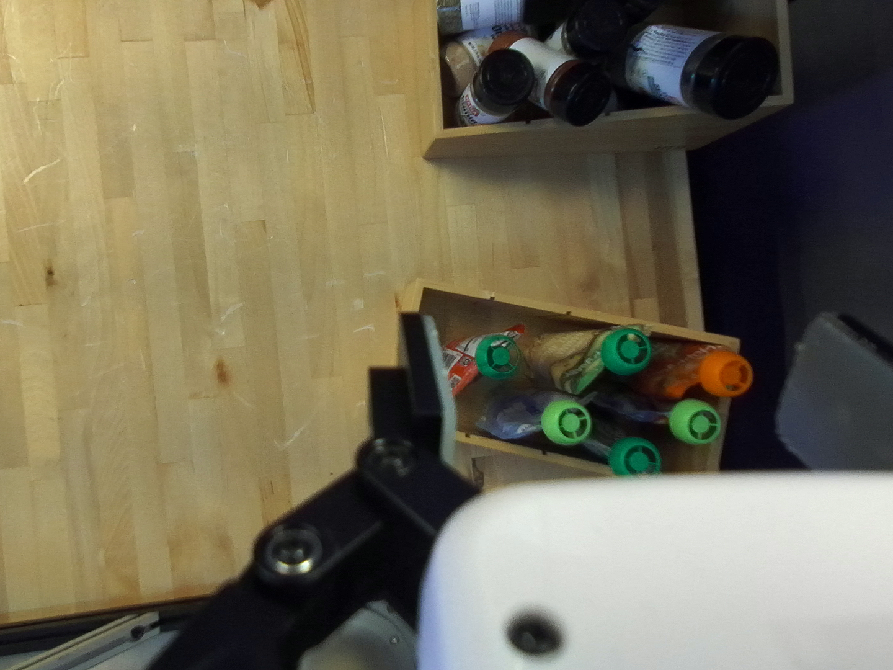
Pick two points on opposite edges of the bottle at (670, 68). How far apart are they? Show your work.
Actual size: about 12.9 cm
Edge pixels: (609, 60), (776, 82)
Apparent size = sqrt((776 - 609)^2 + (82 - 60)^2) = 168 px
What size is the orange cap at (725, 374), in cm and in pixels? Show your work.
Actual size: about 3.2 cm
Edge pixels: (725, 350), (725, 396)
Apparent size = 396 - 350 = 46 px
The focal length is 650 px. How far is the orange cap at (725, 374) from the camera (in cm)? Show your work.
Depth = focal length * actual size / apparent size = 650 * 3.2 / 46 = 45.2 cm
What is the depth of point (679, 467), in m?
0.596
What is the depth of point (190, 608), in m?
0.570
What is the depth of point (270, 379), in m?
0.593
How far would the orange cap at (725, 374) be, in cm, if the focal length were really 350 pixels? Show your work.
Depth = focal length * actual size / apparent size = 350 * 3.2 / 46 = 24.3 cm
